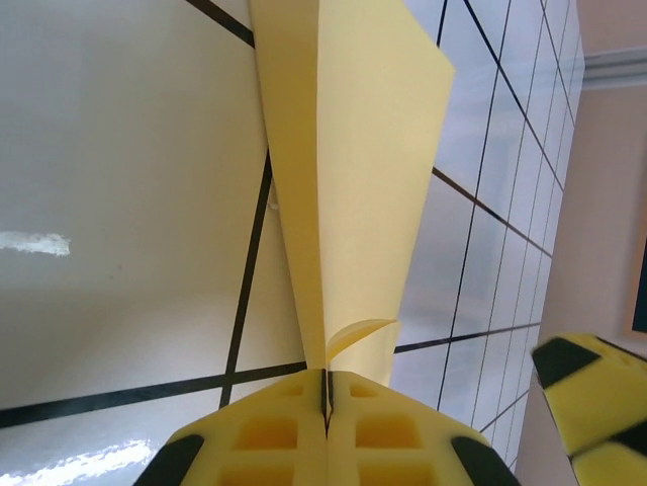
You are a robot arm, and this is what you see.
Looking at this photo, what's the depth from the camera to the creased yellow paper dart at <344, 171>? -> roughly 14.7 cm
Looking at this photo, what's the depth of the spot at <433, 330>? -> roughly 25.4 cm
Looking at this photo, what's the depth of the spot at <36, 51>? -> roughly 7.5 cm
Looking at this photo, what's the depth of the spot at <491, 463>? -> roughly 5.6 cm
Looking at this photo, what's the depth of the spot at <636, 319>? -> roughly 58.8 cm
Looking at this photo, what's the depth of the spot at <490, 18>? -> roughly 26.0 cm
